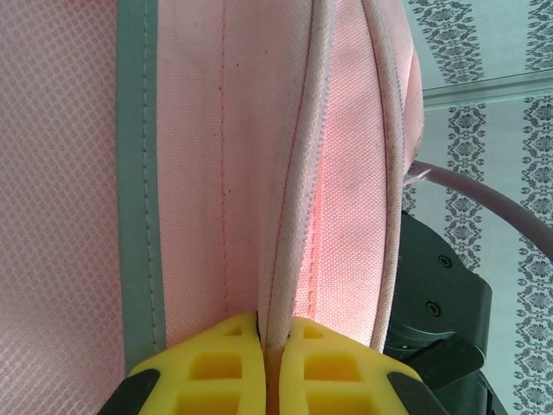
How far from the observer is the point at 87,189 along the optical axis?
0.09 m

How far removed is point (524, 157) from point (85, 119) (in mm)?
799

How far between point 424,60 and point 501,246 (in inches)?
15.63

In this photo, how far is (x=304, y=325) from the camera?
0.09m

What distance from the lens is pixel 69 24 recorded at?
0.276 ft

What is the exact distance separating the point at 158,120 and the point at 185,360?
0.06 meters

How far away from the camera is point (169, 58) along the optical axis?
9.2 cm

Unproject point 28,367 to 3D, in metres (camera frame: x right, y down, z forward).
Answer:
(-0.060, 0.039, 0.084)

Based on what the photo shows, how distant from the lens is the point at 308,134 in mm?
77

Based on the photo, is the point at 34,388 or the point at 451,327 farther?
the point at 451,327

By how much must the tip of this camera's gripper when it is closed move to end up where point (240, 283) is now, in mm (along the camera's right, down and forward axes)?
(-9, -14, 2)

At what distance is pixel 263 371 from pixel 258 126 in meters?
0.06

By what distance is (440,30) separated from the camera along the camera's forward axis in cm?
52.0

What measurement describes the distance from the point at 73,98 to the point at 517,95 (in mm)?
817

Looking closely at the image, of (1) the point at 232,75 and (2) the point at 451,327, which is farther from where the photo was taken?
(2) the point at 451,327

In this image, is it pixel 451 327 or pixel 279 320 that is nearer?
pixel 279 320

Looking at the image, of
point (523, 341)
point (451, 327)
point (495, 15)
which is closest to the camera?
point (451, 327)

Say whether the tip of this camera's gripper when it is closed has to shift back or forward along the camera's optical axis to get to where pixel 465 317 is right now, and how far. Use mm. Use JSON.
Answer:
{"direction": "forward", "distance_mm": 35}

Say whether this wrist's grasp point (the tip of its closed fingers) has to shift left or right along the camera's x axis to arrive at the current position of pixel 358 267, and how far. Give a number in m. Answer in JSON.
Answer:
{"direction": "right", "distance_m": 0.026}

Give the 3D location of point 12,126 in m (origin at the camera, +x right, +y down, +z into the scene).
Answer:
(-0.061, -0.020, 0.080)

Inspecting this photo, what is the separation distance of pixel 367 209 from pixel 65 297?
0.288ft

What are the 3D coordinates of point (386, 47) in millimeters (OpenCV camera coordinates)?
(36, -50, 104)

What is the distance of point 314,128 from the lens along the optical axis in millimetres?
77

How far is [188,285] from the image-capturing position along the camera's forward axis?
9.3 cm

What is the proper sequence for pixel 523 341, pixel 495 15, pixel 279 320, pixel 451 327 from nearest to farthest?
pixel 279 320 → pixel 451 327 → pixel 495 15 → pixel 523 341

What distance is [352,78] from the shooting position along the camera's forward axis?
0.333 ft

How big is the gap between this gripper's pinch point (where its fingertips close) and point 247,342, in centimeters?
2.1
